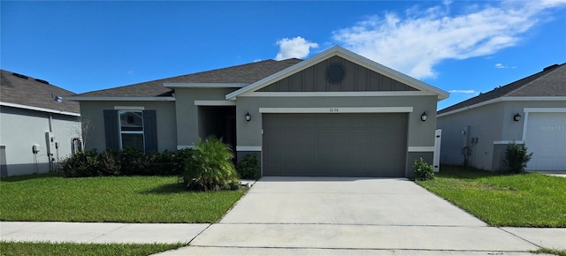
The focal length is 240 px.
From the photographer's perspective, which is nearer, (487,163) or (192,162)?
(192,162)

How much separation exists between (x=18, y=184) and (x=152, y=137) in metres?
3.88

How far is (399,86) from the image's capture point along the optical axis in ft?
25.2

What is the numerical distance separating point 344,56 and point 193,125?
5847 mm

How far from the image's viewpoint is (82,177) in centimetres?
832

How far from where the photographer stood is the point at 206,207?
476 cm

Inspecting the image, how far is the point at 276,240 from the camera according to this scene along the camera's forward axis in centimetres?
343

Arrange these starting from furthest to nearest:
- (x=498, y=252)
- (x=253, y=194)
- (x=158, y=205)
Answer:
(x=253, y=194)
(x=158, y=205)
(x=498, y=252)

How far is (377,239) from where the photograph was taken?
3.43m

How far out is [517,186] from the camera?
646cm

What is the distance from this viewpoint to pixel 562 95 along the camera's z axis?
838 cm

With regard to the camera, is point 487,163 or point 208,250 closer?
point 208,250

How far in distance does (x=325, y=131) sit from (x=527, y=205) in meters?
5.01

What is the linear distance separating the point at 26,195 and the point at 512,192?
11904 mm

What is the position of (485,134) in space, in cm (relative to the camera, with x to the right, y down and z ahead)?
(800, 26, 959)

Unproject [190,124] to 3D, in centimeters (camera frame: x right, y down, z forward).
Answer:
(-342, -11, 897)

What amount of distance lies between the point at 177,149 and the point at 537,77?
1489 cm

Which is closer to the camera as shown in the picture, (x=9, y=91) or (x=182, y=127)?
(x=182, y=127)

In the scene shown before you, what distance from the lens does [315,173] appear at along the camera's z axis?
325 inches

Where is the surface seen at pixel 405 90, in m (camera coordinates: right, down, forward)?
(3.88, -1.19, 7.67)

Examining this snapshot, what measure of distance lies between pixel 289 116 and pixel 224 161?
289 cm

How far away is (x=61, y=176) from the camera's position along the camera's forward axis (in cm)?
881

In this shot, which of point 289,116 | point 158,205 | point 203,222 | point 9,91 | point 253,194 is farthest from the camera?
point 9,91
